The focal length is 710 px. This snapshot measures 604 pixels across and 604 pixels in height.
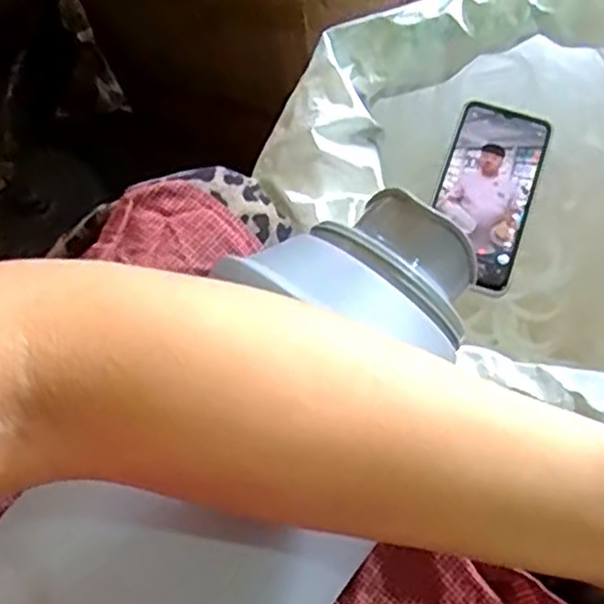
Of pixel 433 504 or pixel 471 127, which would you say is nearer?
pixel 433 504

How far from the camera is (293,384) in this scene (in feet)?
0.69

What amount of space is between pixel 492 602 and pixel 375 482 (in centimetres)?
16.7

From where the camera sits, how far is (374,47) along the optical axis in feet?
1.63

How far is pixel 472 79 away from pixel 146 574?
0.45 meters

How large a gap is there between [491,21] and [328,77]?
0.12 m

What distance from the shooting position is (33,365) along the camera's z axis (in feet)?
0.63

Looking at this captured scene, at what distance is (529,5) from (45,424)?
17.21 inches

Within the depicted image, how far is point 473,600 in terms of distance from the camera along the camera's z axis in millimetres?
348

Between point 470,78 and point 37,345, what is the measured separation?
0.47 meters

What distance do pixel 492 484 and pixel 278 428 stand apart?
78 millimetres

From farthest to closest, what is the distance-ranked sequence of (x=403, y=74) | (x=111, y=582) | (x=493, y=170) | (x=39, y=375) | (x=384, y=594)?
1. (x=493, y=170)
2. (x=403, y=74)
3. (x=384, y=594)
4. (x=111, y=582)
5. (x=39, y=375)

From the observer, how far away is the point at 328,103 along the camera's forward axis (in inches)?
19.04

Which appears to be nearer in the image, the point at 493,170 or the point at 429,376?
the point at 429,376

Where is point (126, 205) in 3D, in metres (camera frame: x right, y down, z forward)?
(-0.105, -0.058, 0.420)

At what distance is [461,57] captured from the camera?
501 millimetres

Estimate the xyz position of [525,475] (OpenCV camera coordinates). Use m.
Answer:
(0.074, 0.058, 0.234)

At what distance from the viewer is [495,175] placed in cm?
55.7

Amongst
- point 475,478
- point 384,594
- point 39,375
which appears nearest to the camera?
point 39,375

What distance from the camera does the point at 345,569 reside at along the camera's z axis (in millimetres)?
340

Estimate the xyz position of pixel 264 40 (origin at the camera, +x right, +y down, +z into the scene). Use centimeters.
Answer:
(-3.9, -26.9, 72.5)

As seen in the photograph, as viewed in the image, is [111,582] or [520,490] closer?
[520,490]

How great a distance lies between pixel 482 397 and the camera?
23.8 centimetres
